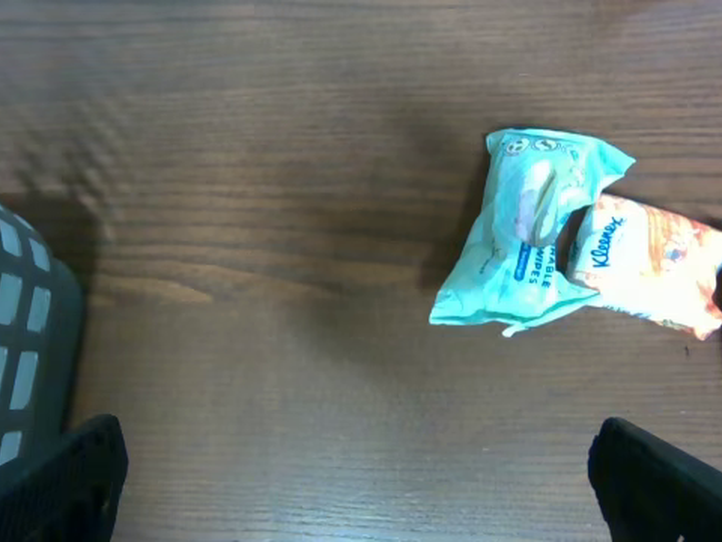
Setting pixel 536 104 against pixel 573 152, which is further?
pixel 536 104

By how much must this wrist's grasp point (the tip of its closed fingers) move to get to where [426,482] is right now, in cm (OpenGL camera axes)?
(3.6, -7.3, -15.2)

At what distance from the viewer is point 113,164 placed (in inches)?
12.11

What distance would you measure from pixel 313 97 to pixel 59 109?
173 mm

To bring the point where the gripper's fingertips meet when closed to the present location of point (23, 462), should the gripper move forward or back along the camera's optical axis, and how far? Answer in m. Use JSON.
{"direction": "back", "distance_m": 0.024}

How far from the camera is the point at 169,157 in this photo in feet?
1.00

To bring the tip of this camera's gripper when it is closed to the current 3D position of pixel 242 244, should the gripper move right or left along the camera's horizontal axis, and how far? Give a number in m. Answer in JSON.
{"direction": "left", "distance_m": 0.067}

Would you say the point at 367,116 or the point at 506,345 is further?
the point at 367,116

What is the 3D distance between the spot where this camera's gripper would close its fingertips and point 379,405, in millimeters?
168

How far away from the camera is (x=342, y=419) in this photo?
258 mm

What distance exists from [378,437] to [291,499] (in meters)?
0.06

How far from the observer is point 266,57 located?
1.045 feet

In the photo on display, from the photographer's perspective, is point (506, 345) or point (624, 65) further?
point (624, 65)

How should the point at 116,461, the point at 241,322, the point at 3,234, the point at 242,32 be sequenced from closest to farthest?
the point at 116,461 → the point at 3,234 → the point at 241,322 → the point at 242,32

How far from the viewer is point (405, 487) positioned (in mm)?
247

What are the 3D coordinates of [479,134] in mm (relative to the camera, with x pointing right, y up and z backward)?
(70, 81, -293)

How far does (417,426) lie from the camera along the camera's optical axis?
254 millimetres

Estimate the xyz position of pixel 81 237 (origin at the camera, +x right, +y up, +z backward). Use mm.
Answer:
(-172, 21, -297)

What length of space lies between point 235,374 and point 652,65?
1.006ft

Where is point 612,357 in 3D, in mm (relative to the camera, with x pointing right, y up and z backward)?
(131, -45, -256)

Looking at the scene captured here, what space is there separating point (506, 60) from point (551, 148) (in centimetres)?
8.9

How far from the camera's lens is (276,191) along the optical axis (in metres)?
0.29

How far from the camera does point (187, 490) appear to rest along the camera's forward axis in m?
0.26

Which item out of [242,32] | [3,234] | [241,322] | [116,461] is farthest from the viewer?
[242,32]

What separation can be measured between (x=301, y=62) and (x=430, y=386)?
217mm

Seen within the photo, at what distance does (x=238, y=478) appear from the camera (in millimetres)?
254

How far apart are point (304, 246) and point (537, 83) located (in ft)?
0.57
